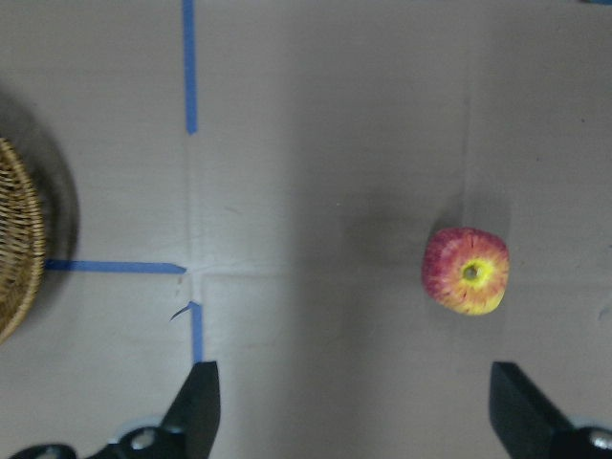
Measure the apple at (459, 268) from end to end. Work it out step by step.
Actual span ≈ 6.4 cm
Endpoints: (424, 260), (507, 281)
Span in pixels = √((507 − 424)² + (281 − 260)²) = 86 px
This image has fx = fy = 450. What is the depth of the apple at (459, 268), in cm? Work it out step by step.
Depth = focal length × actual span / span in pixels = 450 × 6.4 / 86 = 33.5 cm
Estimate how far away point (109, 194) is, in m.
0.394
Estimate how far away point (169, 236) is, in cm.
40.1
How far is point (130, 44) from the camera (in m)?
0.374
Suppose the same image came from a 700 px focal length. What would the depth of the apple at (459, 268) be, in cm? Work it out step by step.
Depth = focal length × actual span / span in pixels = 700 × 6.4 / 86 = 52.1 cm
